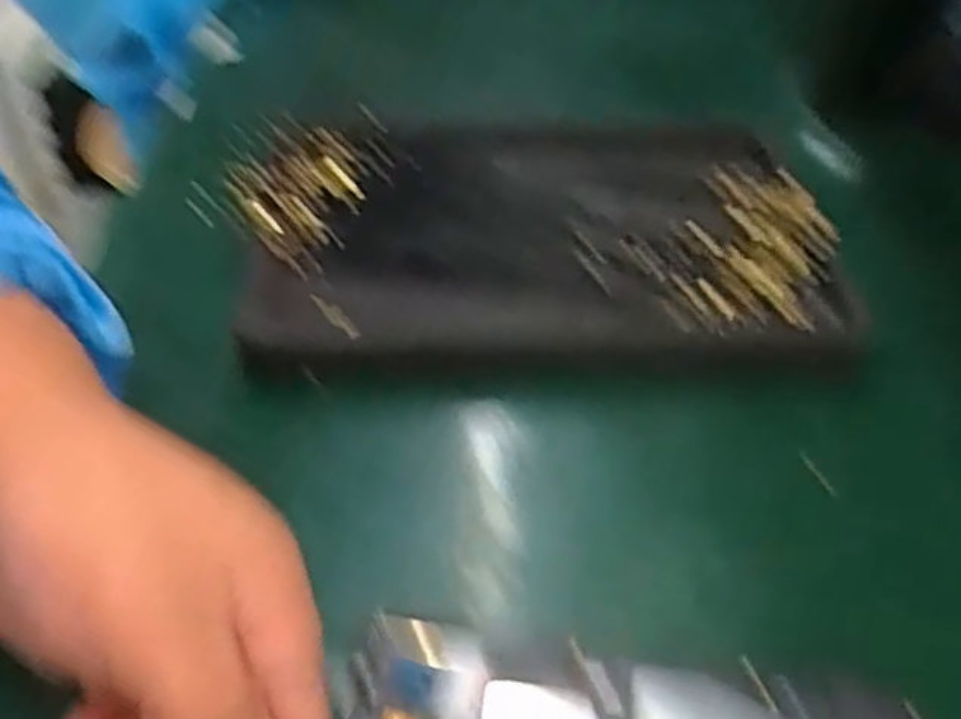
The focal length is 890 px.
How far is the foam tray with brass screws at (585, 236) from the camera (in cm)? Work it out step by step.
Edge pixels: (238, 304), (863, 308)
Physical span ≈ 26.1 cm
Span in the image = √((863 - 238)² + (308 - 304)²) = 625 px
Distance from the camera = focal length × physical span / span in the image = 890 × 26.1 / 625 = 37.2 cm
